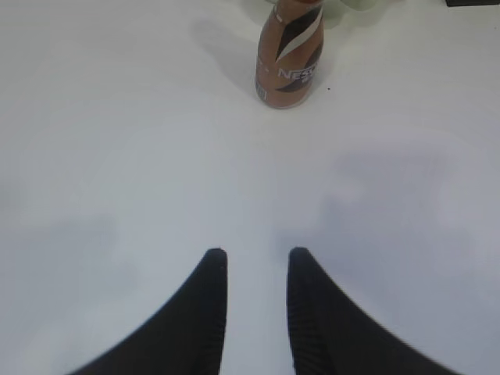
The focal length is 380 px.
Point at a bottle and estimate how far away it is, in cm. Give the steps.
Pixel: (290, 62)
Opposite edges: (258, 49), (319, 57)
Apparent size = sqrt((319 - 258)^2 + (57 - 49)^2) = 62 px
Real size ≈ 5.5 cm
Depth = focal length * real size / apparent size = 380 * 5.5 / 62 = 33.7 cm
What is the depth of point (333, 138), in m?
0.394
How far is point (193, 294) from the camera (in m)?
0.089
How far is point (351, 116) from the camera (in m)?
0.405
